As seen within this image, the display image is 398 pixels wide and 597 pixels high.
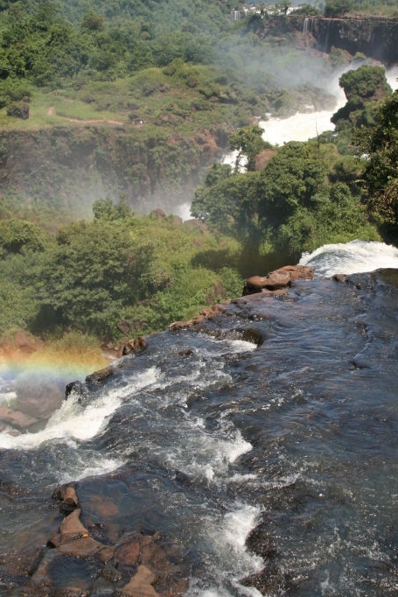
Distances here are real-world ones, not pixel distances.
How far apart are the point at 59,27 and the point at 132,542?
58.1m

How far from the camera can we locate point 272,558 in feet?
27.5

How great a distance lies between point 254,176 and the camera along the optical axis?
2840 centimetres

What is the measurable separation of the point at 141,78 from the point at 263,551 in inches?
1988

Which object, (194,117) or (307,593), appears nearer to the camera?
(307,593)

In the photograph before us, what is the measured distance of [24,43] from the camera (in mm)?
54045

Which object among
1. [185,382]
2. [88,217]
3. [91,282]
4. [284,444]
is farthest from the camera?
[88,217]

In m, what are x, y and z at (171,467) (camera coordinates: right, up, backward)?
(-0.43, -2.62, -10.33)

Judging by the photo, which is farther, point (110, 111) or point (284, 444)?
point (110, 111)

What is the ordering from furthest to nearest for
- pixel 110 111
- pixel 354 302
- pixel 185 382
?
pixel 110 111
pixel 354 302
pixel 185 382

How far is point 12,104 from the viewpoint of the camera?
4462 centimetres

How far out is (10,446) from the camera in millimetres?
11654

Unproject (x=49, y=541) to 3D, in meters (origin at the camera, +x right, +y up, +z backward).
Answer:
(-1.97, -3.19, -8.85)

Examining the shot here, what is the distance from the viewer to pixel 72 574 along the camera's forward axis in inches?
328

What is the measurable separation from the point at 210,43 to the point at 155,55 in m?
13.0

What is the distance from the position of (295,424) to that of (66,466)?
12.6 ft

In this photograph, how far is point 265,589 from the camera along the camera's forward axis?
7.96m

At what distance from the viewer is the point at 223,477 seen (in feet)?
32.7

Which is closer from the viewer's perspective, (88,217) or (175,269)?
(175,269)

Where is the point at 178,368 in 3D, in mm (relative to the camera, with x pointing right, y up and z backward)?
(-408, -1429, -13440)

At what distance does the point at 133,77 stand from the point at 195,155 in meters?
12.4

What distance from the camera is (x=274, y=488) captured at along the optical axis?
9.60 m

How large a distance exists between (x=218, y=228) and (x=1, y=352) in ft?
36.4
